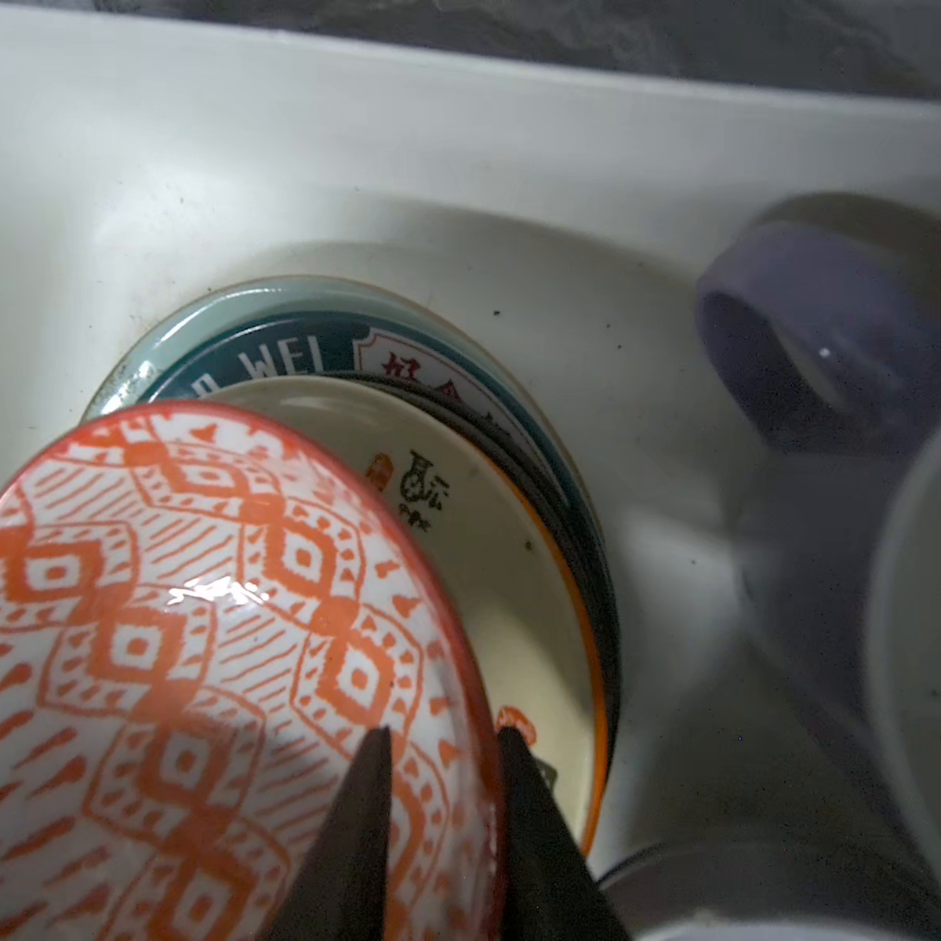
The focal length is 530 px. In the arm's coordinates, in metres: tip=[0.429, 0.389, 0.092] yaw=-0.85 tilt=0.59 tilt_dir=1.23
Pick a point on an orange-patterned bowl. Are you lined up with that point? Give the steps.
Orange-patterned bowl: pixel (170, 652)
Going straight down, the gripper lands at: (435, 756)
Offset right in the image ≈ -0.073 m
Offset up in the image ≈ 0.007 m
Image right, in the arm's axes = (cos(yaw), sin(yaw)) = (cos(-0.85), sin(-0.85)) = (0.660, -0.751)
Image up, in the arm's axes = (-sin(yaw), cos(yaw)) = (0.751, 0.660)
Move = offset right · image right + offset up · image up = -0.073 · (0.660, -0.751) + 0.007 · (0.751, 0.660) = (-0.043, 0.059) m
Target = tip + move = (0.429, 0.389) + (-0.043, 0.059) = (0.386, 0.448) m
Length of the move = √((-0.043)² + 0.059²) = 0.073 m
Lined up (within 0.02 m)? 0.073 ≥ 0.02, so no
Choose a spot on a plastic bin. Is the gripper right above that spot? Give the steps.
Plastic bin: pixel (41, 205)
Going straight down, the gripper lands at: (435, 756)
Offset right in the image ≈ -0.163 m
Offset up in the image ≈ 0.138 m
Image right, in the arm's axes = (cos(yaw), sin(yaw)) = (cos(-0.85), sin(-0.85)) = (0.660, -0.751)
Image up, in the arm's axes = (-sin(yaw), cos(yaw)) = (0.751, 0.660)
Move = offset right · image right + offset up · image up = -0.163 · (0.660, -0.751) + 0.138 · (0.751, 0.660) = (-0.004, 0.213) m
Target = tip + move = (0.429, 0.389) + (-0.004, 0.213) = (0.425, 0.602) m
Length of the move = √((-0.004)² + 0.213²) = 0.213 m
Lined up (within 0.02 m)? 0.213 ≥ 0.02, so no
